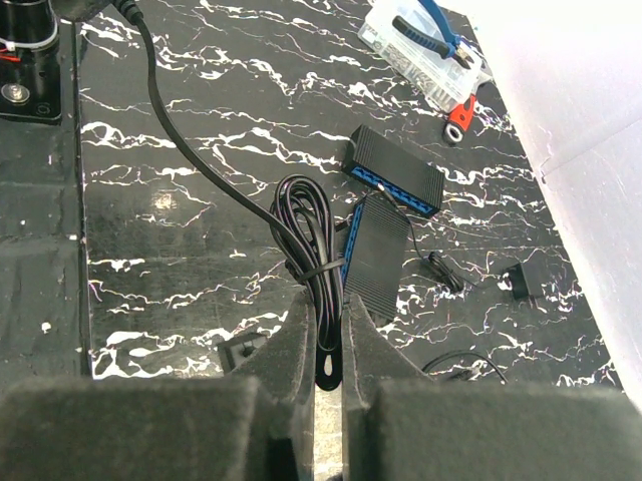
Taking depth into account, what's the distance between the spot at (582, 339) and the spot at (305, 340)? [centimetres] about 68.3 centimetres
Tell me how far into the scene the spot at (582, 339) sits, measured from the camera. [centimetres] about 63.9 centimetres
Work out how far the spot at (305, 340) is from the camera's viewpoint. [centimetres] about 10.0 centimetres
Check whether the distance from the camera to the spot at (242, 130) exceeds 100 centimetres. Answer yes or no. no
